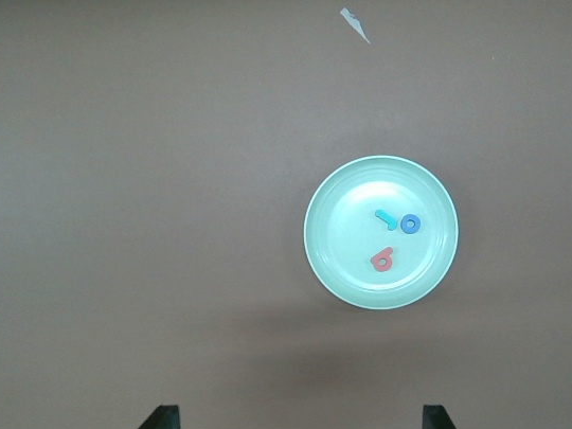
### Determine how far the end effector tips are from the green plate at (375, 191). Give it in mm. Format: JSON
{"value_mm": 407}

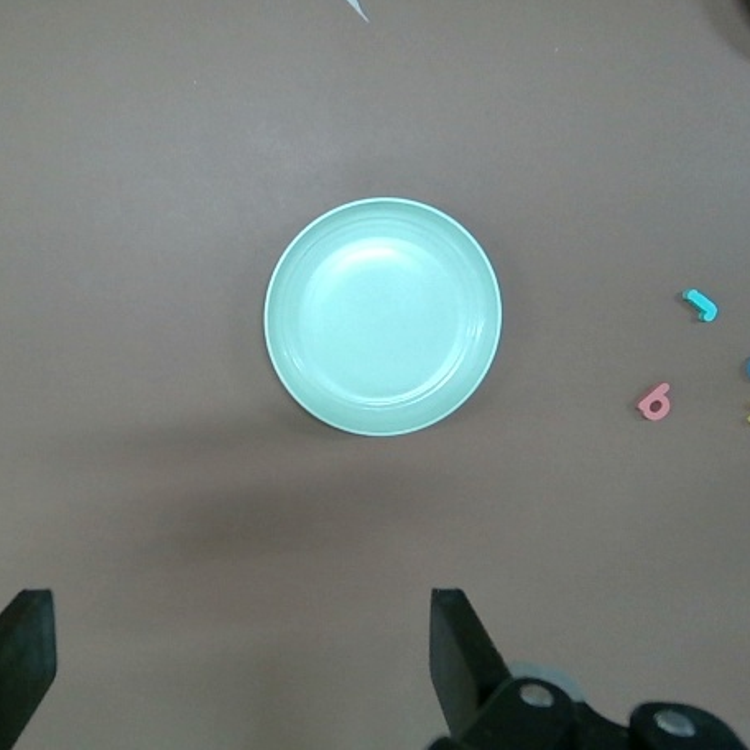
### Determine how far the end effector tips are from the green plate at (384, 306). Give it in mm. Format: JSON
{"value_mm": 406}

